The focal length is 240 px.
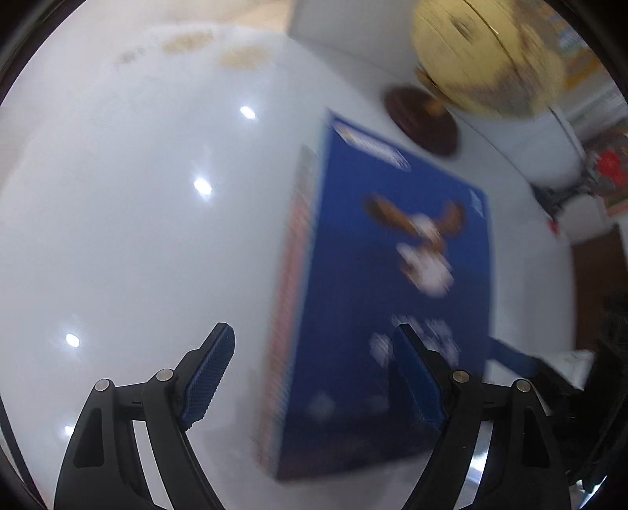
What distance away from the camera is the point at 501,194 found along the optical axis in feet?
0.99

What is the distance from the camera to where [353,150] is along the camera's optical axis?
14.3 cm

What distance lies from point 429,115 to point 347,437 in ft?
1.17

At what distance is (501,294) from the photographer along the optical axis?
0.796ft

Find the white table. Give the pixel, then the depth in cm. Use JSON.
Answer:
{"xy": [137, 235], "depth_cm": 14.6}

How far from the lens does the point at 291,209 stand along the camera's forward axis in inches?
7.27

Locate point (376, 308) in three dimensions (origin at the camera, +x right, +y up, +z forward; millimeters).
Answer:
(35, -25, 126)

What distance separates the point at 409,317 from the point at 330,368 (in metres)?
0.06

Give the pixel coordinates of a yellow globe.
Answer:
[487, 59]

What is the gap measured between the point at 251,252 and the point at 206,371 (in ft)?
0.33

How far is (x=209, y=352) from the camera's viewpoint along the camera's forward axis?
87 mm

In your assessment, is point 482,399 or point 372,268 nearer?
point 482,399

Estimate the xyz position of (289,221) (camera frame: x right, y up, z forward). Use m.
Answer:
(-0.016, 0.031, 0.182)

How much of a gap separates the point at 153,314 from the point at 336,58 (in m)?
0.39

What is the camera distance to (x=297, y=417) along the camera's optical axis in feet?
0.34

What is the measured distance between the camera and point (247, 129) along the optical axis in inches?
7.57

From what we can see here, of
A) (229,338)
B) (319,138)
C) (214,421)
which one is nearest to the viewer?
(229,338)

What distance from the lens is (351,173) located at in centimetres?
13.8

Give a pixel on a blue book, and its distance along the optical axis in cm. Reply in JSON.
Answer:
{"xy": [373, 294], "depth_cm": 12.7}

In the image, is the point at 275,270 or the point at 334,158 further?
the point at 275,270
